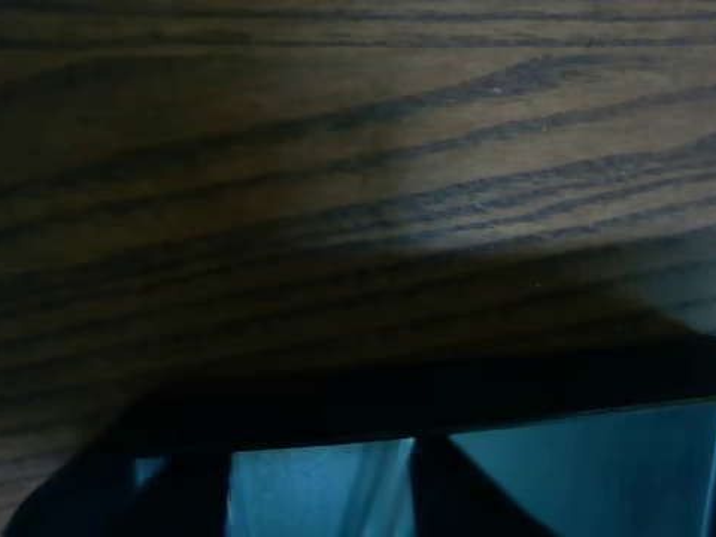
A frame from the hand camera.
Query: I need to know which of point (81,243) and point (540,239) is farther from the camera.
Result: point (540,239)
Query: point (497,334) vs point (38,249), which is further away
Result: point (497,334)
Query: Where along the depth axis is point (343,328), counting from the camera? In centimeters, please. A rough figure will do.
Result: 12 centimeters
Query: Can you estimate how far point (81,243) is from point (409,236)? In centimeters, please. A rough figure will do.
Result: 8 centimeters
Query: What is the depth value of point (409,236)? In centimeters, please. A rough figure will do.
Result: 12 centimeters
Query: Distance from point (343,328) to point (497,334)? In centimeters, please. A rough figure will do.
Result: 4 centimeters
